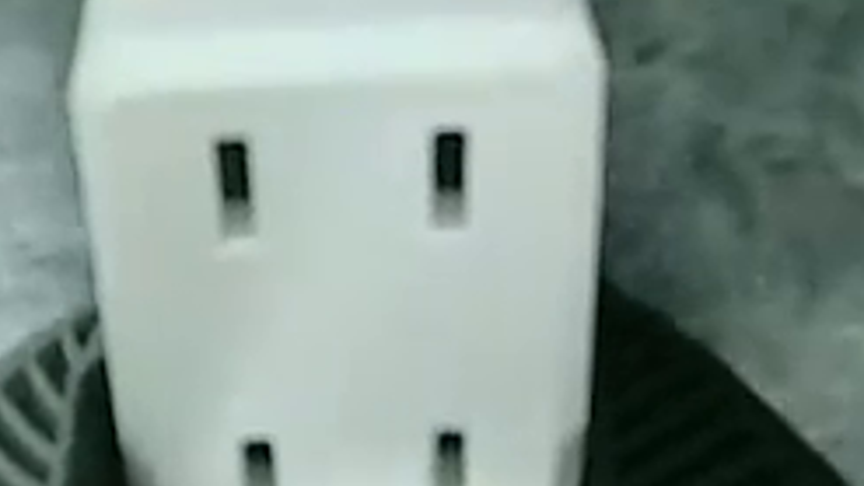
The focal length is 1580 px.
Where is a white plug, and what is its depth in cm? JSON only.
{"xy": [337, 103], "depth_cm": 9.3}
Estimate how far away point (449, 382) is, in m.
0.104
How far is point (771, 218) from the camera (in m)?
0.134
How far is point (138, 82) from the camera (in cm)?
9.2
